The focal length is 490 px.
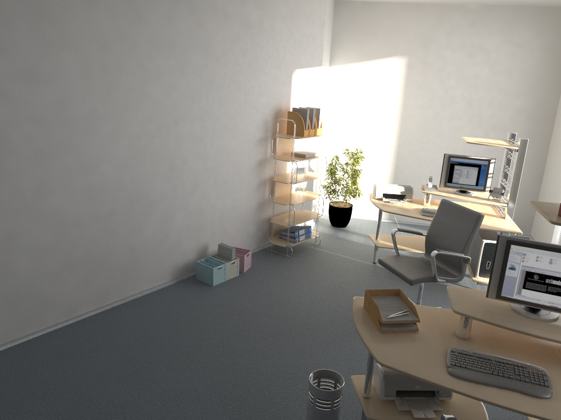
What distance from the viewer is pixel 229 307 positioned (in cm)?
442

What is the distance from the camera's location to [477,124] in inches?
258

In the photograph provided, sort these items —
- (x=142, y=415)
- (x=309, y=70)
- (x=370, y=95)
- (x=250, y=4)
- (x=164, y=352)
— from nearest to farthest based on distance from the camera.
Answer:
1. (x=142, y=415)
2. (x=164, y=352)
3. (x=250, y=4)
4. (x=309, y=70)
5. (x=370, y=95)

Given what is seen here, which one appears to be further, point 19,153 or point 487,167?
point 487,167

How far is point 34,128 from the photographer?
3461mm

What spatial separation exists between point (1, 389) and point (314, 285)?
282 cm

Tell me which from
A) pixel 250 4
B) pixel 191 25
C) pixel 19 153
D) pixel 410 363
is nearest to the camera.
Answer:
pixel 410 363

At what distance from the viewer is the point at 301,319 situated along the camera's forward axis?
4272mm

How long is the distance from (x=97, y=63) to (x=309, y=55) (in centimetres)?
278

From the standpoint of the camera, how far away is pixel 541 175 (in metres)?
6.55

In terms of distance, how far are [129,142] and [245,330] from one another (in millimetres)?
1857

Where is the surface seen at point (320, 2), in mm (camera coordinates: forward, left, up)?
(5694, -472, 2437)

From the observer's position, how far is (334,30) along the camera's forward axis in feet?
21.7

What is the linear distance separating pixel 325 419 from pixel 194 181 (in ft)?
8.81

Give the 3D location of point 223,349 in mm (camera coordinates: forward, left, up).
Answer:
(3764, 439, -1080)

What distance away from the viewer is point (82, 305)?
409 centimetres

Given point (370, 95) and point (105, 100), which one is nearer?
point (105, 100)

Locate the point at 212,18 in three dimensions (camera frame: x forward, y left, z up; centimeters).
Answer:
(450, 63, 178)

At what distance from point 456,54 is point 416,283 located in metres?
3.79

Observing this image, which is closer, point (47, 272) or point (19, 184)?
point (19, 184)

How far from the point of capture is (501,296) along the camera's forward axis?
270 centimetres

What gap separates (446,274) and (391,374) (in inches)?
61.4

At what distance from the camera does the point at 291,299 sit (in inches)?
182
